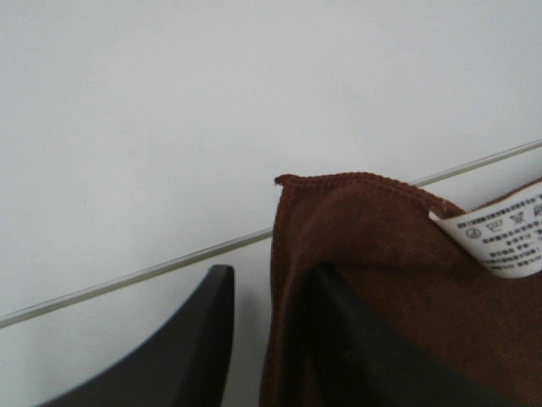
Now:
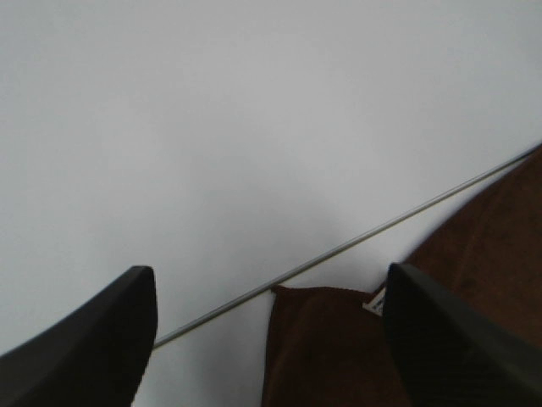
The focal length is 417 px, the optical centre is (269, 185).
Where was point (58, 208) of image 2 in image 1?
[12, 120]
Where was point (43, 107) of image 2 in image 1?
[20, 14]
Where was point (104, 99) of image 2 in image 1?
[91, 15]
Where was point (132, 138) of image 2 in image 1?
[116, 57]
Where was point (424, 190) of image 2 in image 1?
[461, 148]
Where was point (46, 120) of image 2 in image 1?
[19, 28]
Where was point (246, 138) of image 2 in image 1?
[252, 72]
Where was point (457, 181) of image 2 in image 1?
[501, 143]
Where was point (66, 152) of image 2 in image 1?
[36, 62]
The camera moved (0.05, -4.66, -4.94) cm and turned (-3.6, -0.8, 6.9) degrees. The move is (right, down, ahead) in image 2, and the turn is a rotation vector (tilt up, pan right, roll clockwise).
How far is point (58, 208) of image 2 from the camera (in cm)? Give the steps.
Same point in image 1: (12, 120)
Lens distortion: small
With the camera's turn undone = (12, 120) rotated by (3.6, 0.8, -6.9) degrees = (10, 125)
Disparity in y = 125 - 208 = -83 px
Pixels from centre = 125 - 185 = -60 px
Depth = (focal length * move down - pixels from centre * move ahead) / disparity = (417 * (-4.66) - (-60) * (-4.94)) / (-83) = (-1943.22 - 296.4) / (-83) = -2239.62 / (-83) = 27.0 cm
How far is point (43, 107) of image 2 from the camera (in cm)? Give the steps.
Same point in image 1: (20, 14)
Lens distortion: small
With the camera's turn undone = (20, 14) rotated by (3.6, 0.8, -6.9) degrees = (1, 16)
Disparity in y = 16 - 107 = -91 px
Pixels from centre = 16 - 185 = -169 px
Depth = (focal length * move down - pixels from centre * move ahead) / disparity = (417 * (-4.66) - (-169) * (-4.94)) / (-91) = (-1943.22 - 834.86) / (-91) = -2778.08 / (-91) = 30.5 cm
